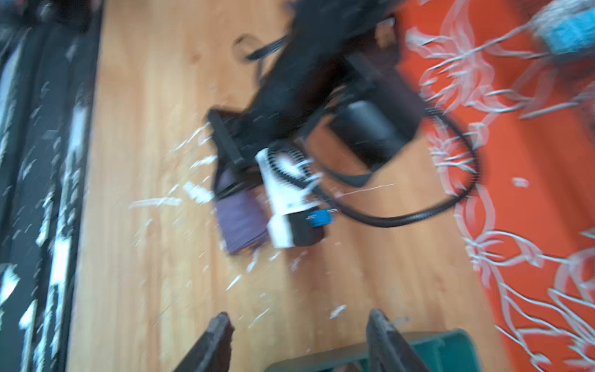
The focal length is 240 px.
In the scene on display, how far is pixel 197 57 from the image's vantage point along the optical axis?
1.250 ft

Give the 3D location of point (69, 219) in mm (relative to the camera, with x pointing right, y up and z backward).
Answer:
(-228, -32, -244)

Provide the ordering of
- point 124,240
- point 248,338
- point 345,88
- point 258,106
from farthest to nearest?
point 248,338 > point 124,240 > point 258,106 > point 345,88

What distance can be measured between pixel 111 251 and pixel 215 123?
16.5 cm

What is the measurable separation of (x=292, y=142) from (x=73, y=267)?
9.35 inches

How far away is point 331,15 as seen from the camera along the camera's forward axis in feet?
0.49

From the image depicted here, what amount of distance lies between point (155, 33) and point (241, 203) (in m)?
0.28

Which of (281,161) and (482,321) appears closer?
(281,161)

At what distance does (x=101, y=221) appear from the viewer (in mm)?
253

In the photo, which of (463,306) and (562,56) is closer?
(562,56)

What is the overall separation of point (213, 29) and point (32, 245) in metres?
0.37

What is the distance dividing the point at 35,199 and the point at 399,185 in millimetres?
544

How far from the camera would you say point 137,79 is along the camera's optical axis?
0.32 m

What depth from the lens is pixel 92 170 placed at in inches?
10.42

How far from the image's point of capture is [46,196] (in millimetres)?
243

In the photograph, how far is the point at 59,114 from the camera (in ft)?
0.89

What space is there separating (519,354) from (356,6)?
718 mm

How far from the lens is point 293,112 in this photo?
0.21 m

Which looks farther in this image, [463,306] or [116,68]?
[463,306]

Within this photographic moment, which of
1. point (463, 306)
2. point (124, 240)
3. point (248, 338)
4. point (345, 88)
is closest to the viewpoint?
point (345, 88)

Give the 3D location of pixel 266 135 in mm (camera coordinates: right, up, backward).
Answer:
(-28, 43, -223)

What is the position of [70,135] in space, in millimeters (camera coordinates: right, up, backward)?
(-250, 52, -270)

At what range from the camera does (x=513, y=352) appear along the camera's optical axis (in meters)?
0.50
